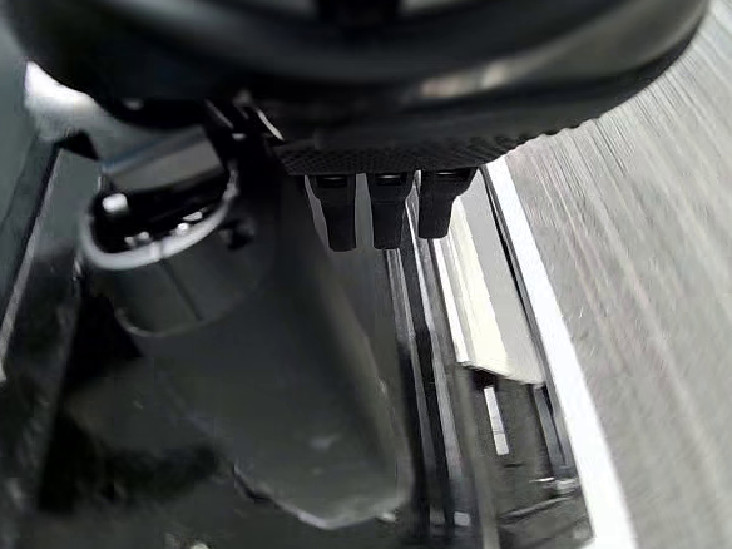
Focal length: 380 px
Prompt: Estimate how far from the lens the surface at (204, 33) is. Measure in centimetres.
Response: 4.0 centimeters.

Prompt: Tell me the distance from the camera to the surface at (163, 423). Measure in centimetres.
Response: 13.9 centimeters.

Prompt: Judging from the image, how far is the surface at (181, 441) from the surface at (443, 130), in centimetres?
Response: 14.4 centimeters.

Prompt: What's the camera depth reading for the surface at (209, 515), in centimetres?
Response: 13.9 centimeters.

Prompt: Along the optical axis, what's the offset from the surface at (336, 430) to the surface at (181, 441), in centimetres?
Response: 6.7 centimeters.

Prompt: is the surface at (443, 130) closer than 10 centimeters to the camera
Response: Yep.

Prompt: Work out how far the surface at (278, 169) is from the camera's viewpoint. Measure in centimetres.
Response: 5.8 centimeters.

